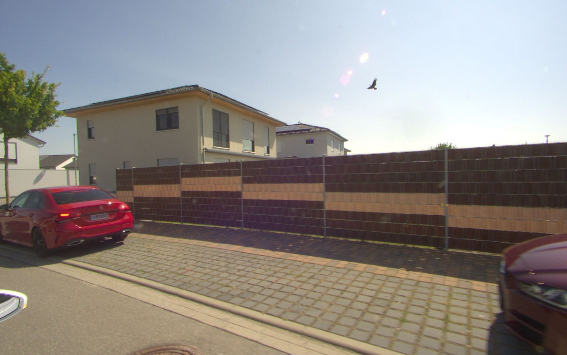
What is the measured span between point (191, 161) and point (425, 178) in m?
12.9

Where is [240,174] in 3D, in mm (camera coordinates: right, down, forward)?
(-1224, -238, 8158)

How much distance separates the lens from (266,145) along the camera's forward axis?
2316 cm

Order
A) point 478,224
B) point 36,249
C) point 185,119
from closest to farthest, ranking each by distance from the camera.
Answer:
point 478,224, point 36,249, point 185,119

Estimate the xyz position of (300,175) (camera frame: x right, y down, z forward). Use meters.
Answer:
(0.40, -0.17, 7.13)

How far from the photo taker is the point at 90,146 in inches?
750

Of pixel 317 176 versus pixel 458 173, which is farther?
pixel 317 176

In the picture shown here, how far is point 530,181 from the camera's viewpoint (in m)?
4.79

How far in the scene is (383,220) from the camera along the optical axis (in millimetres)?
6067

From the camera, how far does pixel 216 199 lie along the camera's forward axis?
28.4 feet

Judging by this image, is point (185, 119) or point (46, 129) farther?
point (185, 119)

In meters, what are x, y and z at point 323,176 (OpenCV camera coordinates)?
(0.92, -0.15, 6.78)

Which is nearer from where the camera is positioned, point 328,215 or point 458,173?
point 458,173

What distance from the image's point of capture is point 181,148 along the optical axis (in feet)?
52.7

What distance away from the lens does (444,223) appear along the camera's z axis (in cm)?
547

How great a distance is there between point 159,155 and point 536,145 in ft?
54.0

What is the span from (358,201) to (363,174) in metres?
0.59

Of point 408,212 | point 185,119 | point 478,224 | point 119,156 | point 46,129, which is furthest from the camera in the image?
point 119,156

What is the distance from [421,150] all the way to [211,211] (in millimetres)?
5944

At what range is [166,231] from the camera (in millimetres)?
8326

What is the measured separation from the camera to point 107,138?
1836 cm

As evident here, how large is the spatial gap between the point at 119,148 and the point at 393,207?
1746 cm

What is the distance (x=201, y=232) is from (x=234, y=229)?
2.97ft
